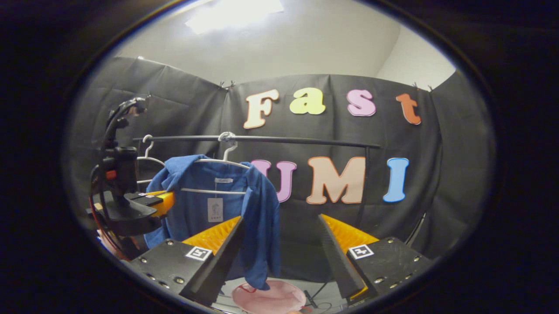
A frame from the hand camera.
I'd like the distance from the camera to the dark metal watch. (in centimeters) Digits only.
dark metal watch not visible
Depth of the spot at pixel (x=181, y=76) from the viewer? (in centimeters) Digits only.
74.9
